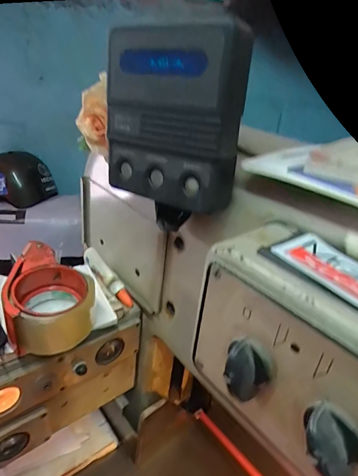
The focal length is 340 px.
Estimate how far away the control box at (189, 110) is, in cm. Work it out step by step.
Edge pixels: (175, 23), (175, 231)
Actual span ≈ 18.3 cm
Apparent span = 231 - 23 = 208 px
Distance from the camera = focal length · actual span / apparent span = 340 · 18.3 / 208 = 29.9 cm
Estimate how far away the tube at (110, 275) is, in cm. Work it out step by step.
Edge pixels: (85, 250), (133, 307)
Actual span ≈ 10.7 cm
Apparent span = √((133 - 85)² + (307 - 250)²) = 75 px
Distance from the camera = focal length · actual span / apparent span = 340 · 10.7 / 75 = 48.5 cm
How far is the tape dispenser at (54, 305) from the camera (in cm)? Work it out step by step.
Edge pixels: (42, 242), (42, 356)
Actual span ≈ 13.4 cm
Apparent span = 356 - 242 = 114 px
Distance from the camera = focal length · actual span / apparent span = 340 · 13.4 / 114 = 40.0 cm
